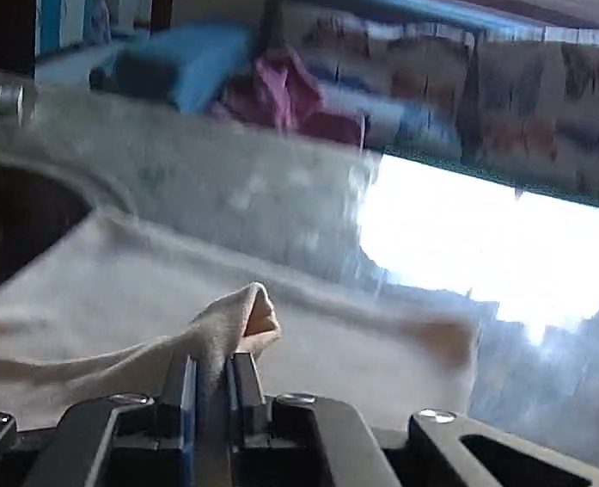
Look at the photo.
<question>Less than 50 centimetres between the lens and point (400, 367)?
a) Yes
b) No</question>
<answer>a</answer>
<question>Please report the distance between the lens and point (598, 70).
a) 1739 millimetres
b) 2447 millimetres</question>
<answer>a</answer>
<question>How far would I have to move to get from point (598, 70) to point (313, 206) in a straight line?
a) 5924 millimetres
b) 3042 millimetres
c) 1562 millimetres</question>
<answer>c</answer>
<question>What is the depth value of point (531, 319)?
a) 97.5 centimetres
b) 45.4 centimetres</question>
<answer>b</answer>
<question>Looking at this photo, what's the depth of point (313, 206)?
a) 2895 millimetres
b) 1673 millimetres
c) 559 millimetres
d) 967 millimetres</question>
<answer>c</answer>
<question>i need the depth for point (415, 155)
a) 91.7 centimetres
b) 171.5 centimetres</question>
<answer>b</answer>
